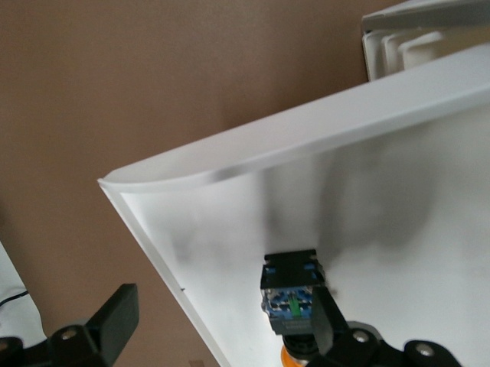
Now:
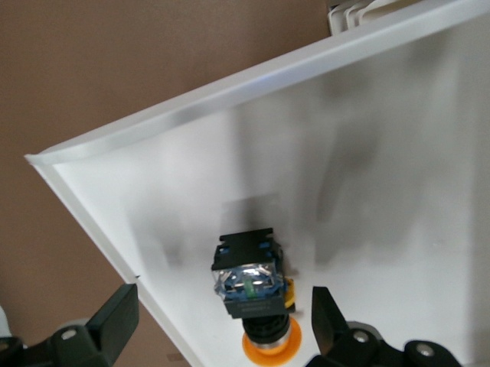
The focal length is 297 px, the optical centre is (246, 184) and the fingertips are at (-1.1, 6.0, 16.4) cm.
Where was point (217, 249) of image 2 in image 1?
[263, 268]
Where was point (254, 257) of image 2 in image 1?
[301, 278]
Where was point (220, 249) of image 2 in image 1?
[266, 268]
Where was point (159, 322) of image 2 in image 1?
[199, 332]
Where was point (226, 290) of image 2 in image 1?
[272, 307]
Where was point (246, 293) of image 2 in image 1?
[292, 312]
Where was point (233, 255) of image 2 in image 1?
[280, 275]
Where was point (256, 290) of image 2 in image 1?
[301, 309]
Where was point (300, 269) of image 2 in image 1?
[339, 286]
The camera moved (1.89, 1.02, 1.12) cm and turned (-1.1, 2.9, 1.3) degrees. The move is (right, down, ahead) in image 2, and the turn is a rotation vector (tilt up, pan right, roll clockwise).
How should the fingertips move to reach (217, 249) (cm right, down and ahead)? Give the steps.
Same point in image 1: (263, 268)
Lens distortion: small
With the camera's turn undone = (263, 268) rotated by (1.1, -2.9, -1.3) degrees = (250, 261)
Disparity in x = 250 - 217 = 33 px
Pixels from centre = 250 - 246 = 4 px
Depth = (focal length * move right - pixels from centre * move ahead) / disparity = (297 * 1.89 - 4 * 1.12) / 33 = (561.33 - 4.48) / 33 = 556.85 / 33 = 16.9 cm
Right of the camera = (x - centre x) * depth / focal length = (217 - 246) * 16.9 / 297 = -1.7 cm
Down from the camera = (y - centre y) * depth / focal length = (249 - 184) * 16.9 / 297 = 3.7 cm
From the fingertips = (right, down, depth) - fingertips = (-1.7, 3.7, 16.9) - (-1.1, 6.0, 16.4) = (-0.6, -2.3, 0.5) cm
If I closed now, would that point be between the fingertips? no
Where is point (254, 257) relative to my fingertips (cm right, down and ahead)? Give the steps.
Same point in image 1: (301, 278)
Lens distortion: small
With the camera's turn undone = (301, 278) rotated by (1.1, -2.9, -1.3) degrees = (287, 270)
Disparity in x = 287 - 254 = 33 px
Pixels from centre = 287 - 246 = 41 px
Depth = (focal length * move right - pixels from centre * move ahead) / disparity = (297 * 1.89 - 41 * 1.12) / 33 = (561.33 - 45.92) / 33 = 515.41 / 33 = 15.6 cm
Right of the camera = (x - centre x) * depth / focal length = (254 - 246) * 15.6 / 297 = 0.4 cm
Down from the camera = (y - centre y) * depth / focal length = (257 - 184) * 15.6 / 297 = 3.8 cm
From the fingertips = (right, down, depth) - fingertips = (0.4, 3.8, 15.6) - (-1.1, 6.0, 16.4) = (1.5, -2.2, -0.8) cm
If I closed now, would that point be between the fingertips? no
